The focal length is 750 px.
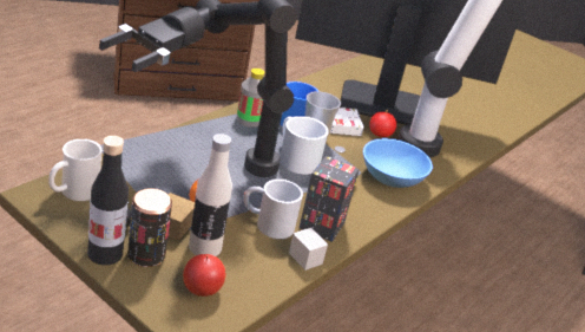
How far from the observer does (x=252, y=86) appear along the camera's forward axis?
1.683 metres

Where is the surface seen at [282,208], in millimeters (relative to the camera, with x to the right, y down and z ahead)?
(-18, 77, 1377)

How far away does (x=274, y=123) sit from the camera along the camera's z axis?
1.514 metres

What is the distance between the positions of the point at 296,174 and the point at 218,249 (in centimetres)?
32.6

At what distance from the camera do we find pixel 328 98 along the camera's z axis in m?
1.714

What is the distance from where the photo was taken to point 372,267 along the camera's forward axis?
2.395m

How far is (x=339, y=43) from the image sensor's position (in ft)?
6.141

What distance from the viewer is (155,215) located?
122.3 cm

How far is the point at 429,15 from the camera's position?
1.801 metres

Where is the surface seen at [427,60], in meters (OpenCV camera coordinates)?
(0.305, -0.237, 1.693)

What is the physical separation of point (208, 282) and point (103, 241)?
0.190 meters

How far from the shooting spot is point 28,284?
2066mm

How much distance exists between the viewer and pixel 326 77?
6.626ft

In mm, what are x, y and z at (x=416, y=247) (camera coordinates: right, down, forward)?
(413, 269, 2523)

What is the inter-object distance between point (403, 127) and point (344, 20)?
0.301m

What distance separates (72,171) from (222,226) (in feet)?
0.984
